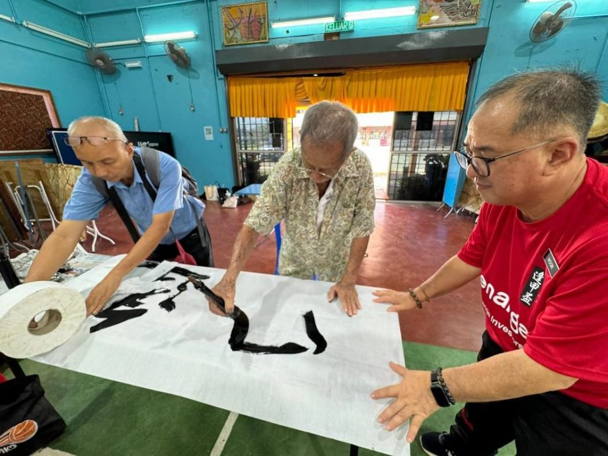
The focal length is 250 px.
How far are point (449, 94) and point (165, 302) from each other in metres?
5.17

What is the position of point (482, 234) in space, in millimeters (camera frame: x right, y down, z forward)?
(612, 22, 872)

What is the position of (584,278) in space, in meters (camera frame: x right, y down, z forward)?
(0.54, 0.10, 0.49)

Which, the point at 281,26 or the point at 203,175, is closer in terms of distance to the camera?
the point at 281,26

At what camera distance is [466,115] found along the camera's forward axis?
4.52 metres

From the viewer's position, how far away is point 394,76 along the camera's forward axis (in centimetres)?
438

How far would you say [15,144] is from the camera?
4043 millimetres

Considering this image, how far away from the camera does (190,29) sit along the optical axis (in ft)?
15.9

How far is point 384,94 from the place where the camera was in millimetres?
4520

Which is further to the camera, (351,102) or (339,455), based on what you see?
(351,102)

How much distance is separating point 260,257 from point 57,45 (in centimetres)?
548

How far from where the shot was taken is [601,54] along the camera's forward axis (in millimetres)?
3926

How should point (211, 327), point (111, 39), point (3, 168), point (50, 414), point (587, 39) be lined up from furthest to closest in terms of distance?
point (111, 39)
point (587, 39)
point (3, 168)
point (50, 414)
point (211, 327)

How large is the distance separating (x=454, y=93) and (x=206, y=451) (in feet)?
17.9

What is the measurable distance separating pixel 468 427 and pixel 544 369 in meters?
0.71

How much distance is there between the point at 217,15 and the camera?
468cm

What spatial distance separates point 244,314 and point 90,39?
7.08 meters

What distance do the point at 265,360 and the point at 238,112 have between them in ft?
17.5

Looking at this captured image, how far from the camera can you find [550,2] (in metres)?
3.80

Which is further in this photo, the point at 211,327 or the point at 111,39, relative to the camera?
the point at 111,39

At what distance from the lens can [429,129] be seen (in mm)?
4883

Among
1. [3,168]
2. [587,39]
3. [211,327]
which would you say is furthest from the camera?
[587,39]

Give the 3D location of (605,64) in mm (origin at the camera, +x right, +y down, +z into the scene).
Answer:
(4674, -2534, 3943)
